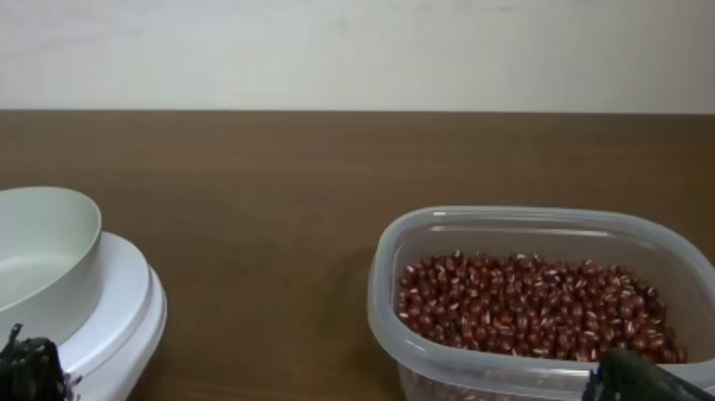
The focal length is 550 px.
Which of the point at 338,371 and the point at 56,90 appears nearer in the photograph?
the point at 338,371

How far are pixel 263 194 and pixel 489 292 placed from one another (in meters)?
0.24

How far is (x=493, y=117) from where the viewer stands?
23.63 inches

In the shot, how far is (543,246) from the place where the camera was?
0.31 meters

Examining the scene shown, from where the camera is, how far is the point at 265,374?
31.2 centimetres

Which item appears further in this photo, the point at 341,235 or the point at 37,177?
the point at 37,177

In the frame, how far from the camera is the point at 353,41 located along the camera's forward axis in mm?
582

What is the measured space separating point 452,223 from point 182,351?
0.18 metres

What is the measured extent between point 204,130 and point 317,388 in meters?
0.37

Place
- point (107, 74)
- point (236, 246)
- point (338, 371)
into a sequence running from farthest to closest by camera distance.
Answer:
point (107, 74)
point (236, 246)
point (338, 371)

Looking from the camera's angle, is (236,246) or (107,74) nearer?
(236,246)

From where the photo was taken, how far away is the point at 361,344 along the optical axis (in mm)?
329

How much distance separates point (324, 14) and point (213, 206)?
0.804ft

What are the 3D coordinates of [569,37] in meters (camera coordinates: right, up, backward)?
(0.215, 0.166, -0.559)

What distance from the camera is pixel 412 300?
0.949ft

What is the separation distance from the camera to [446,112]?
61.3 cm

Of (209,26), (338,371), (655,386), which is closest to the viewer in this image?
(655,386)

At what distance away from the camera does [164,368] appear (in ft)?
1.04

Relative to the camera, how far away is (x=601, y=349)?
25.7 centimetres

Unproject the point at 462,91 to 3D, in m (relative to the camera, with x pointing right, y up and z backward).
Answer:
(0.115, 0.120, -0.600)

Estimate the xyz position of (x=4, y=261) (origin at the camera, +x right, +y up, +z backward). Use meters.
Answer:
(-0.217, -0.038, -0.327)

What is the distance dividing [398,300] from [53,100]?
0.57 metres

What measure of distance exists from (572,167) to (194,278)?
13.43 inches
